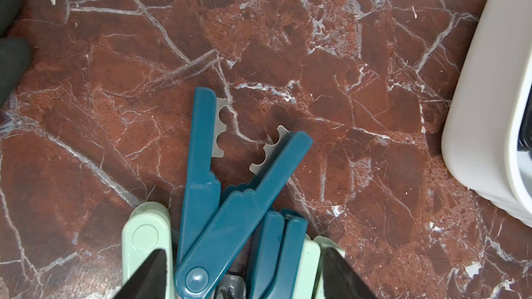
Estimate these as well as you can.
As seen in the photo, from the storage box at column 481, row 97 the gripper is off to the left.
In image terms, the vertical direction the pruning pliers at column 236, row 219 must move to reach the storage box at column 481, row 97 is up.
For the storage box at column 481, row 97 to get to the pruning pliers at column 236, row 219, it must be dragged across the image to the left.
